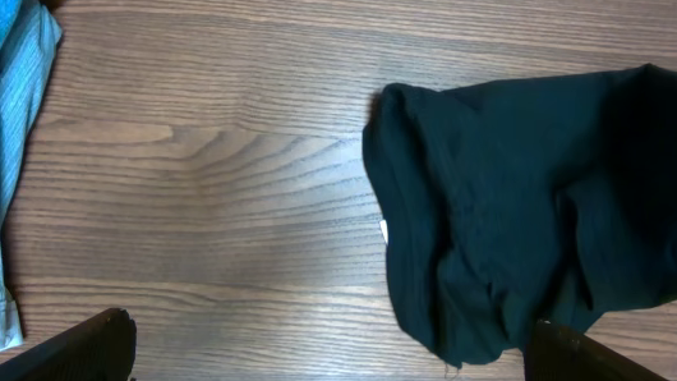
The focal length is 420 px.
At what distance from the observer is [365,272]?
342 millimetres

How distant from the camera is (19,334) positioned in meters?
0.305

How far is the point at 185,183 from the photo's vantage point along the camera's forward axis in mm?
324

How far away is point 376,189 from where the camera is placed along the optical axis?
341mm

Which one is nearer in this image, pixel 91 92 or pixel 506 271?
pixel 91 92

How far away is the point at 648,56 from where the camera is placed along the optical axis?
1.205ft

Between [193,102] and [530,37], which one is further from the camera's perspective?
[530,37]

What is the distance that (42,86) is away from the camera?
0.293 m

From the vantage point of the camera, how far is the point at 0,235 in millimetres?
309

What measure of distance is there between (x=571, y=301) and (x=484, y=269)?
8.0 cm

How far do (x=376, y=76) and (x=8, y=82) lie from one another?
264mm

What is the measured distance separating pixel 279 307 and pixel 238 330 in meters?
0.037

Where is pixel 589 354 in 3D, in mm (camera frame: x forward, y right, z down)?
(74, 45, 29)

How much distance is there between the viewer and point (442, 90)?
34.6 centimetres

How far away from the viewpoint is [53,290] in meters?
0.315

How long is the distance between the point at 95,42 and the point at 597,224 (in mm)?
428

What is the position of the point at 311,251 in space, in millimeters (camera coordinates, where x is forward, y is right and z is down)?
(337, -22, 49)

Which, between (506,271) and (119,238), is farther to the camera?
(506,271)

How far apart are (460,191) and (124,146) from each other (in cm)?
26.8

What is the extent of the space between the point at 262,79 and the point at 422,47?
0.134 metres

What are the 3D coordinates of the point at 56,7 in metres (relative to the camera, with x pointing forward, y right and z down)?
(0.310, -0.215, -0.140)
